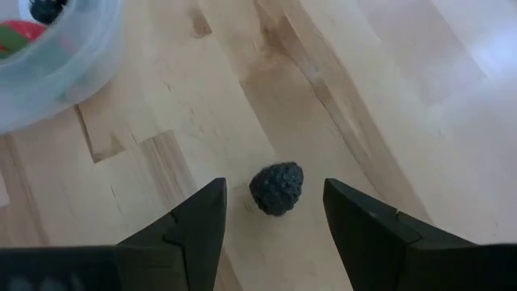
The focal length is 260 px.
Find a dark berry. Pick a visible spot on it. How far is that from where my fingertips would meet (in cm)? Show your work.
Where the fingertips would meet: at (282, 190), depth ≈ 10.9 cm
Dark berry: at (276, 188), depth ≈ 12.1 cm
Ahead = object depth − fingertip depth = 12.1 − 10.9 = 1.2 cm
Right of the fingertips ≈ -0.1 cm
Down from the fingertips ≈ 0.1 cm
Distance = √(ahead² + right² + down²) = √(1.2² + (-0.1)² + 0.1²) = 1.2 cm
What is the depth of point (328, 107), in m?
0.147
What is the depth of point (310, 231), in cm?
13.2
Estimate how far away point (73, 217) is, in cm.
13.1
